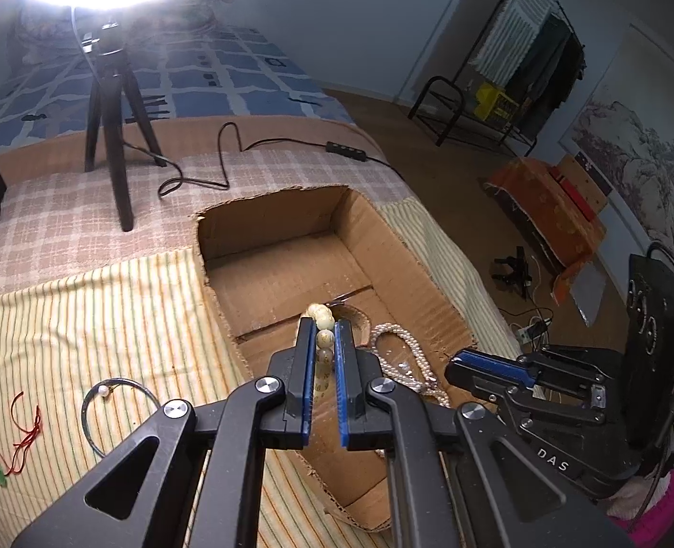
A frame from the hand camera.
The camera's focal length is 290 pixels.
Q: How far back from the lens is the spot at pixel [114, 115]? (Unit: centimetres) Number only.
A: 17.9
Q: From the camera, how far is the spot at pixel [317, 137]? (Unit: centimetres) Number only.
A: 46.2
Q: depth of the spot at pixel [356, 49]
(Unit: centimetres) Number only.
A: 138.0
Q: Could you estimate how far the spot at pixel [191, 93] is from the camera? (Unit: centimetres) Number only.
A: 45.1
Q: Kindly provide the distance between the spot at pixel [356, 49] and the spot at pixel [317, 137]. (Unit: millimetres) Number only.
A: 1434
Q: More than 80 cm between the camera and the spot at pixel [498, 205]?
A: yep
